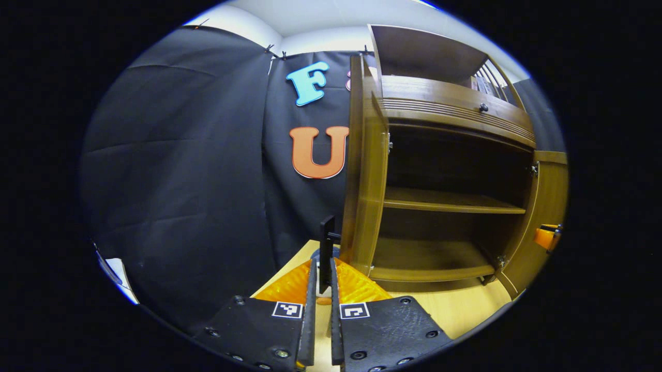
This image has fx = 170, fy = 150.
[request] Quick one: the surface at 257,275 nearer the lens than the surface at 230,84?
[reply] no
[request] Please tell me whether the surface at 295,167 or the surface at 280,282 is farther from the camera.
[reply] surface at 295,167
[request] Could you estimate how far the surface at 339,189 is from the camera? Answer in m. Number only.
[reply] 0.794
[request] In this picture, how far from the camera is the surface at 337,94? Answer in m. Number only.
[reply] 0.738
[request] distance from camera to the surface at 288,191? Answer in m. Number only.
[reply] 0.803
[request] How far off is the surface at 339,189 from the surface at 337,94? Answer in m. Number only.
[reply] 0.561
